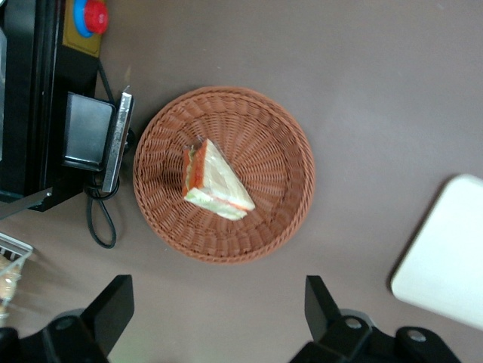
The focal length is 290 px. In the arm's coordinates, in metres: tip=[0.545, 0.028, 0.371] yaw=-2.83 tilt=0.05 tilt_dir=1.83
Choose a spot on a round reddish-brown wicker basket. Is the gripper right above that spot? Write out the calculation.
Round reddish-brown wicker basket: at (264, 144)
Where the gripper would land: (235, 174)
Gap right in the image: about 0.049 m
Gap up in the image: about 0.048 m
Image right, in the arm's axes = (cos(yaw), sin(yaw)) = (cos(-2.83), sin(-2.83)) = (-0.952, -0.307)
Image up, in the arm's axes = (-sin(yaw), cos(yaw)) = (0.307, -0.952)
Move = gap right * image right + gap up * image up = 0.049 * (-0.952, -0.307) + 0.048 * (0.307, -0.952) = (-0.032, -0.061) m
New position = tip + move = (0.545, 0.028) + (-0.032, -0.061) = (0.513, -0.033) m
Length of the move = sqrt((-0.032)^2 + (-0.061)^2) = 0.069 m
Lined up (within 0.02 m)? 0.069 >= 0.02, so no
